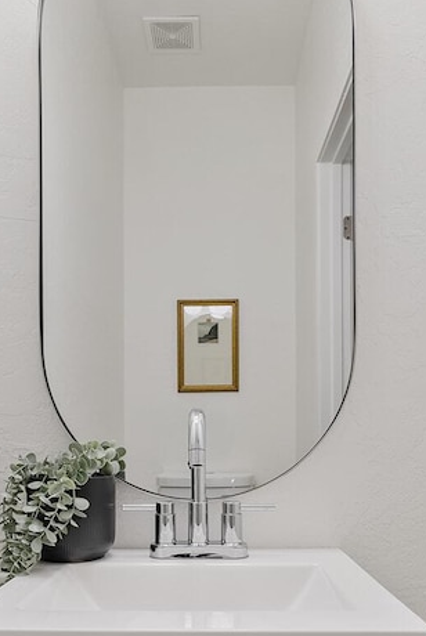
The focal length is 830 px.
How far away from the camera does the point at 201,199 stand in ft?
4.89

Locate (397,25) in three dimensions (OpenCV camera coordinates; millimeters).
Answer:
(322, -501, 1542)

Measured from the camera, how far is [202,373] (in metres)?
1.44

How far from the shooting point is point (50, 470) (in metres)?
1.23

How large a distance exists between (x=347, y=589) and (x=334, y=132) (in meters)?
0.81

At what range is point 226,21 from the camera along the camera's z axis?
152 centimetres

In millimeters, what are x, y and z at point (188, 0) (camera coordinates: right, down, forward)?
(-43, -537, 1523)

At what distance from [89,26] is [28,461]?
77 cm

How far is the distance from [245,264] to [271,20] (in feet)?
1.38

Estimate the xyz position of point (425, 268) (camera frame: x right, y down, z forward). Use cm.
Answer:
(37, -8, 148)

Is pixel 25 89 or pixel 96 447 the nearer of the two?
pixel 96 447

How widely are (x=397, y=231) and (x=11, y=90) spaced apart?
723 mm

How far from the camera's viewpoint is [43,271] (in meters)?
1.47

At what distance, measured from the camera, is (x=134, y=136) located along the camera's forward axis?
4.92 ft

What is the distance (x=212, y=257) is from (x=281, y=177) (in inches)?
7.2

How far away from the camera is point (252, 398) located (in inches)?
56.7

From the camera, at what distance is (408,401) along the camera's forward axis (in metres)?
1.45

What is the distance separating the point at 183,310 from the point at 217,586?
1.58ft

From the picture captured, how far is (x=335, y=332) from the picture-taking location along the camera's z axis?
1460 millimetres
